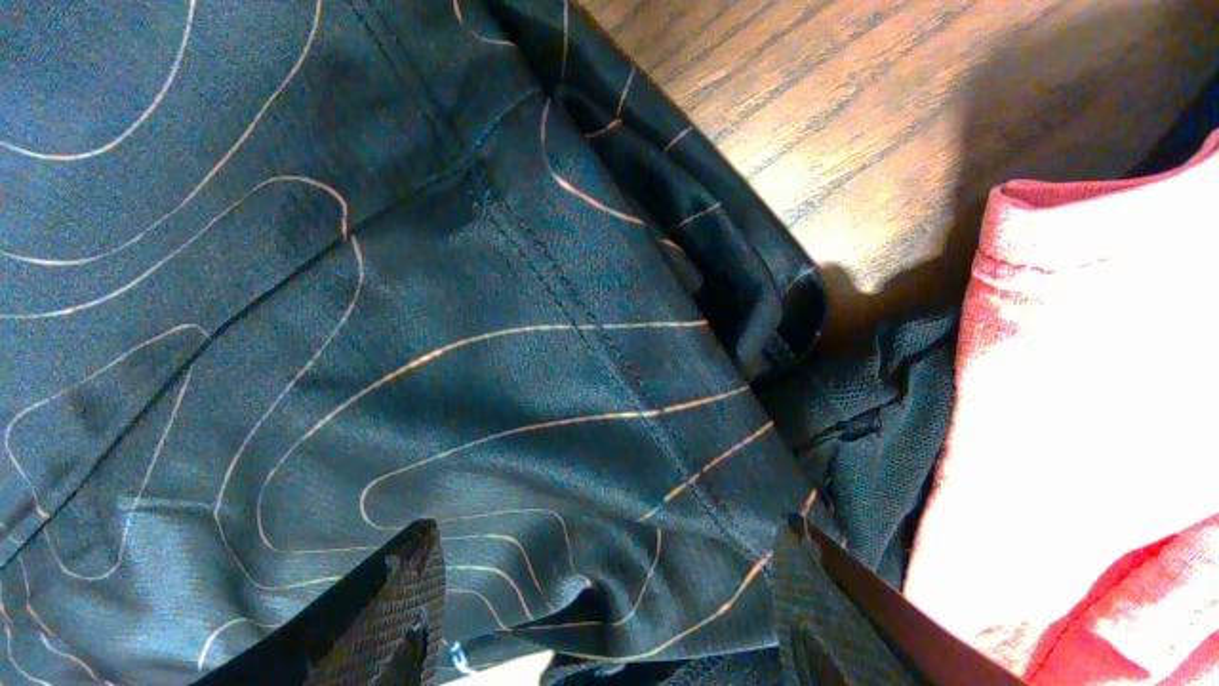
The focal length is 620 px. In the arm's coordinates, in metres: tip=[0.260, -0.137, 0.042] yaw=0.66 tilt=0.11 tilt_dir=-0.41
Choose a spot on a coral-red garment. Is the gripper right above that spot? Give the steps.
Coral-red garment: pixel (1063, 563)
Spot straight below the gripper: (593, 404)
Gap right in the picture ≈ 0.125 m
Gap up in the picture ≈ -0.057 m
Picture right, in the arm's axes = (cos(yaw), sin(yaw)) = (cos(0.66), sin(0.66)) = (0.790, 0.613)
Picture up, in the arm's axes = (-sin(yaw), cos(yaw)) = (-0.613, 0.790)
Move = gap right × picture right + gap up × picture up = 0.125 × (0.790, 0.613) + (-0.057) × (-0.613, 0.790) = (0.134, 0.032) m
New position = tip + move = (0.260, -0.137) + (0.134, 0.032) = (0.394, -0.105) m
Distance to move = √(0.134² + 0.032²) = 0.138 m
Lined up (within 0.02 m)? 0.138 ≥ 0.02, so no
